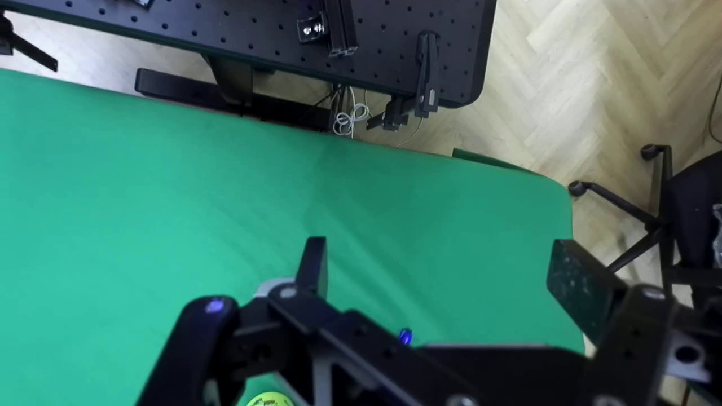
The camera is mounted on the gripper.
Is pixel (x=291, y=220) more than 110 centimetres from where the picture was taken?
A: Yes
B: No
Answer:
B
Is pixel (x=408, y=186) more than 100 centimetres from where the picture was taken?
A: Yes
B: No
Answer:
B
Is pixel (x=346, y=194) more than 50 centimetres from where the picture was taken?
A: Yes
B: No
Answer:
A
Is pixel (x=51, y=375) more than 100 centimetres from where the picture was taken?
A: Yes
B: No
Answer:
B
